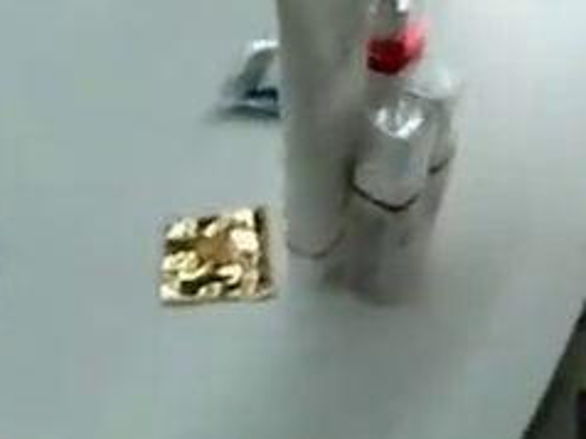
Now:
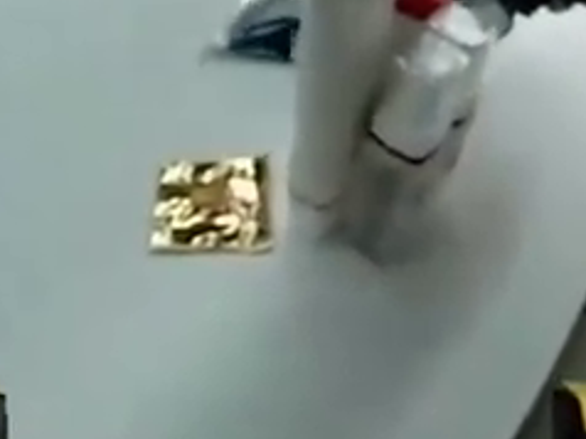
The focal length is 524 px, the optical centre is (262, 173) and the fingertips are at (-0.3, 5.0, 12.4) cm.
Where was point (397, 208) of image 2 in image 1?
[385, 253]
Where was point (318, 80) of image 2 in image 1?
[302, 139]
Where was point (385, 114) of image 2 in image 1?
[365, 168]
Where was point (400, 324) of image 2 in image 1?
[395, 360]
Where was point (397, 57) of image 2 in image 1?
[373, 114]
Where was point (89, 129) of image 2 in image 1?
[97, 190]
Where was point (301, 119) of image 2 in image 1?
[290, 176]
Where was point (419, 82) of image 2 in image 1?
[394, 136]
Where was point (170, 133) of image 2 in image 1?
[171, 190]
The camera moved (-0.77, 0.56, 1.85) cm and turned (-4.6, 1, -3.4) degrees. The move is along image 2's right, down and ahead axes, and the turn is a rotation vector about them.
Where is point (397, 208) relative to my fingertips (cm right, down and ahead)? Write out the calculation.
In image 1: (385, 253)
Lens distortion: small
Without the rotation = (385, 253) rotated by (4.6, -1, 3.4) degrees = (371, 217)
Disparity in x = 371 - 397 = -26 px
Pixels from centre = 371 - 262 = 109 px
Depth = (focal length * move right - pixels from centre * move ahead) / disparity = (524 * (-0.77) - 109 * 1.85) / (-26) = (-403.48 - 201.65) / (-26) = -605.13 / (-26) = 23.3 cm
Right of the camera = (x - centre x) * depth / focal length = (397 - 262) * 23.3 / 524 = 6.0 cm
Down from the camera = (y - centre y) * depth / focal length = (208 - 173) * 23.3 / 524 = 1.6 cm
Offset = (right, down, depth) - fingertips = (6.0, 1.6, 23.3) - (-0.3, 5.0, 12.4) = (6.3, -3.4, 10.9) cm
Between the fingers? no
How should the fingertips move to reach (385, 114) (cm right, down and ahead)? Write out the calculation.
In image 1: (365, 168)
Lens distortion: small
Without the rotation = (365, 168) rotated by (4.6, -1, 3.4) degrees = (357, 132)
Disparity in x = 357 - 385 = -28 px
Pixels from centre = 357 - 262 = 95 px
Depth = (focal length * move right - pixels from centre * move ahead) / disparity = (524 * (-0.77) - 95 * 1.85) / (-28) = (-403.48 - 175.75) / (-28) = -579.23 / (-28) = 20.7 cm
Right of the camera ~ 5.0 cm
Down from the camera ~ -2.4 cm
Offset = (right, down, depth) - fingertips = (5.0, -2.4, 20.7) - (-0.3, 5.0, 12.4) = (5.3, -7.4, 8.3) cm
Between the fingers? no
